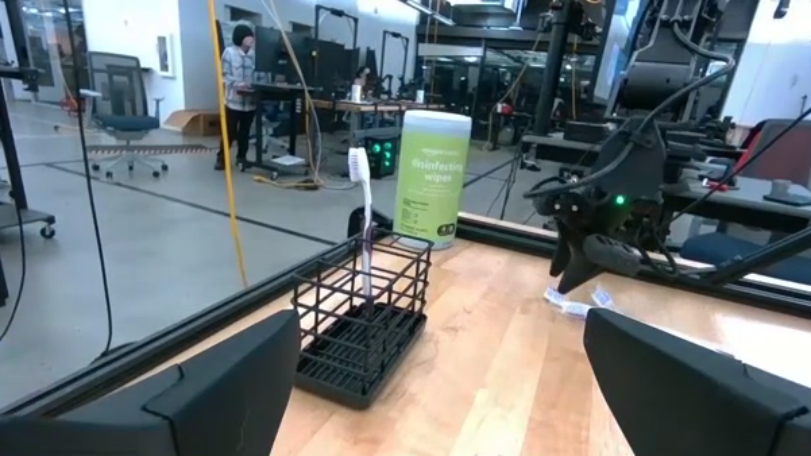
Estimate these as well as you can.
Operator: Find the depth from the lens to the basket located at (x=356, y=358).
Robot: Close to 392 mm.
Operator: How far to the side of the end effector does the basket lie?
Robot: Roughly 50 mm to the left for the basket.
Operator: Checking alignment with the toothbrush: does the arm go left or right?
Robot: left
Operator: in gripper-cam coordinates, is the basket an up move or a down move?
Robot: It has to go down to point at the basket.
